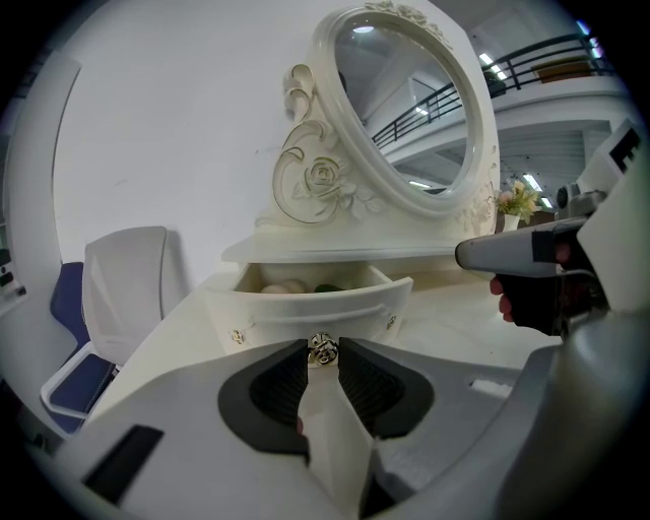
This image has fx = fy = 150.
### Find which of the surface at x=309, y=324 and the surface at x=410, y=304 lies farther from the camera.
surface at x=410, y=304

### Give me the range from the camera to the surface at x=247, y=212. (Unit: metres) Just the number.
0.274

### please estimate depth for the surface at x=251, y=168
(Unit: metres) Just the number.
0.253

### How much distance separates the camera from the surface at x=254, y=208 in metres? Just the number.
0.274

### Give me the range from the camera to the surface at x=405, y=212. (Unit: metres) Just the number.
0.289

### Report the depth value at the surface at x=414, y=204. (Unit: metres) Just the number.
0.277

